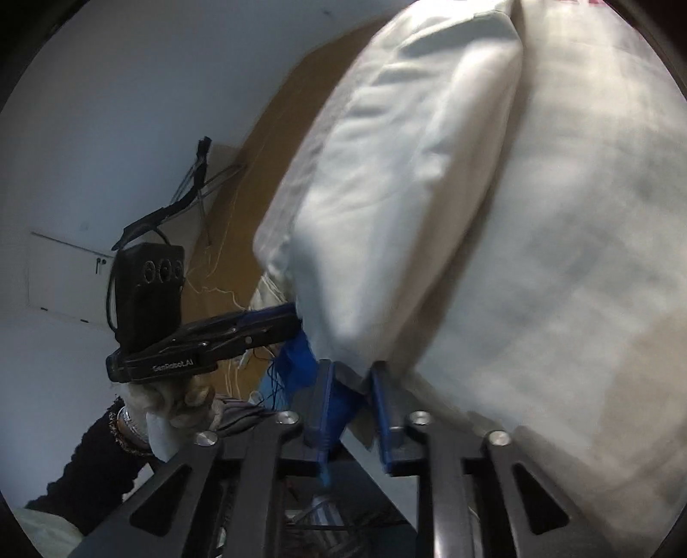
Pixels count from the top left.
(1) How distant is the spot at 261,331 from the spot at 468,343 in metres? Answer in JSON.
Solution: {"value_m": 0.137}
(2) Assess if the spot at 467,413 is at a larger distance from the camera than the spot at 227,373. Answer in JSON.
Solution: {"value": false}
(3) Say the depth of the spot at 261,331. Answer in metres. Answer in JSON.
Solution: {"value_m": 0.180}
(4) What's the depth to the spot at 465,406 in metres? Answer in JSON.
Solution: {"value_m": 0.097}
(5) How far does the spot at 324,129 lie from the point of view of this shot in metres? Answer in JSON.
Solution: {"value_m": 0.322}
